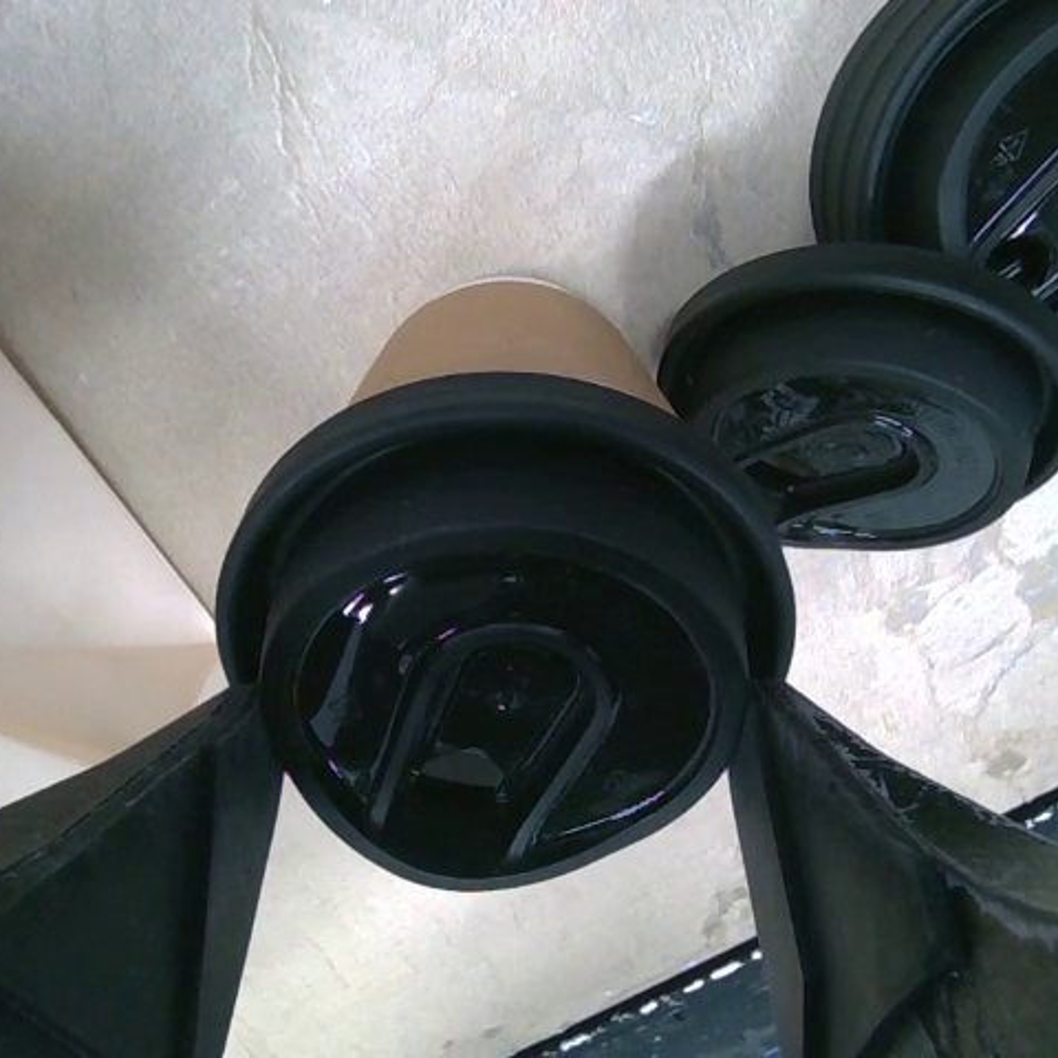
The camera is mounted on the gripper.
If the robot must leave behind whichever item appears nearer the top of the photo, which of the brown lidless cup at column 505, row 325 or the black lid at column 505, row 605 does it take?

The black lid

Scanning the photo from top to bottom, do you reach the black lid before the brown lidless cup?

No

